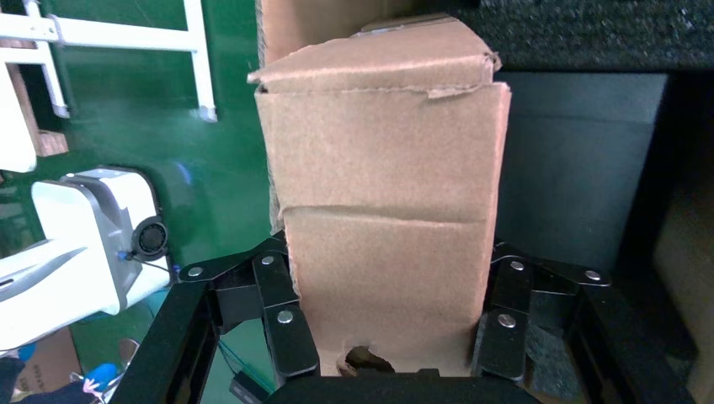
From the lens, point (170, 202) is about 1.56 m away.
A straight line from point (61, 307) to point (170, 202) would be 0.56 m long.
The 3D distance between point (157, 212) and point (90, 223) comes to 0.25 m.
The photo places point (46, 293) at a depth of 1.36 m.
The distance between the lens and point (146, 232) is 1.55 m.
A straight line from point (146, 232) to point (118, 209) would be 0.14 m long.
The scene depth at point (157, 212) is 1.60 m.
The depth of point (90, 223) is 1.42 m.
